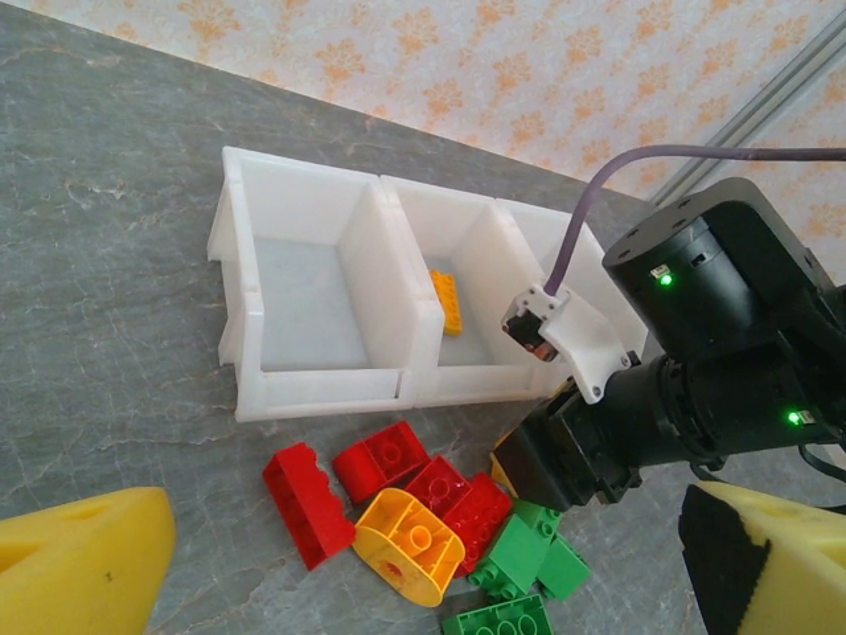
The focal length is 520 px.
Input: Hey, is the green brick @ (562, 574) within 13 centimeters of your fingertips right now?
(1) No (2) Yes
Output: 1
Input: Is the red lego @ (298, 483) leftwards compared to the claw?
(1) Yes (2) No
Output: 1
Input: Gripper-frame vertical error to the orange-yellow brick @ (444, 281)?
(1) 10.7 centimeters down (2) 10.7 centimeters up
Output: 1
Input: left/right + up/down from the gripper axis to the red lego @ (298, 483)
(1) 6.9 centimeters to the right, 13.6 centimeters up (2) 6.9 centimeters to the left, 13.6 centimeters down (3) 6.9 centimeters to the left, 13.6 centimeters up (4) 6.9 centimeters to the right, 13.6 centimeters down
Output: 2
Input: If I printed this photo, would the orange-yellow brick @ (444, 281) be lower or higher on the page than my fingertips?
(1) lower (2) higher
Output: 2
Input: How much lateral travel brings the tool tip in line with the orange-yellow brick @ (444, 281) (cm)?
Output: 1.9 centimeters to the right
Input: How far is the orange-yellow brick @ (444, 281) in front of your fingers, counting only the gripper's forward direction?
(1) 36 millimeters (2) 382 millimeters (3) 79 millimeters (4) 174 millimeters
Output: 2
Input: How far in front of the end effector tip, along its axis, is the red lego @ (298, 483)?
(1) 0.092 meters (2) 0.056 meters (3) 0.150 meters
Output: 3
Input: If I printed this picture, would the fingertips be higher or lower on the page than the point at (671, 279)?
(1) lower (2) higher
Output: 1
